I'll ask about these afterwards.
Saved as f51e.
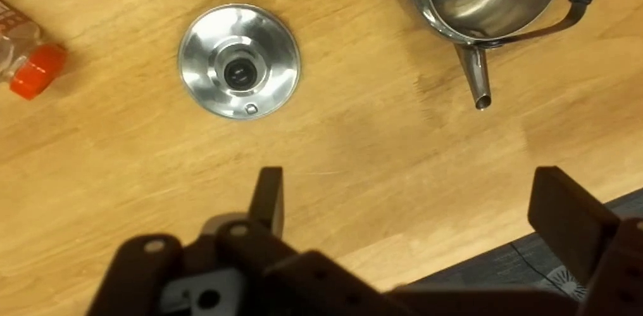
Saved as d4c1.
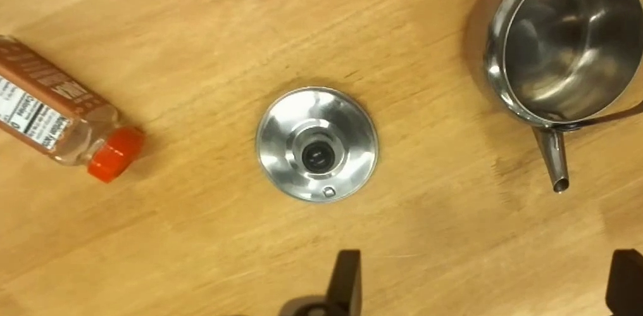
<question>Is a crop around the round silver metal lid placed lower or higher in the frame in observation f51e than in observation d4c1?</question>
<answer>higher</answer>
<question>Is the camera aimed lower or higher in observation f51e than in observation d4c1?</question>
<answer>lower</answer>
